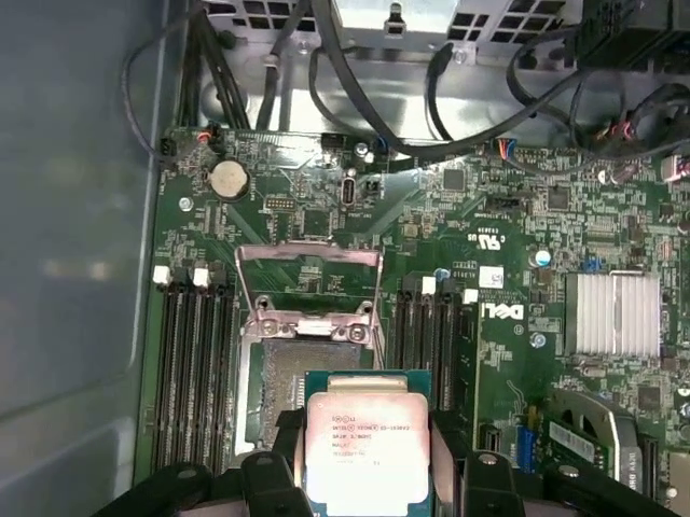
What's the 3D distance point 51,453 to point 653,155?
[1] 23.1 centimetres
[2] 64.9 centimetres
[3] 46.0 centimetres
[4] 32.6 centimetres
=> 4
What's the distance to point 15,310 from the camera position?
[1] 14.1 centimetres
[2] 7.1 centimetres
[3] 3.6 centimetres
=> 1
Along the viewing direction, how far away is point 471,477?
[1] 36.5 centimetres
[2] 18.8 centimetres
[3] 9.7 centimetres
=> 3
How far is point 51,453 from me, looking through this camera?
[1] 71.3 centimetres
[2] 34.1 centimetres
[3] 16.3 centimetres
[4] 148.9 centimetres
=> 3
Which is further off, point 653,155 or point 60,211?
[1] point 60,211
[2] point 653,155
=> 2
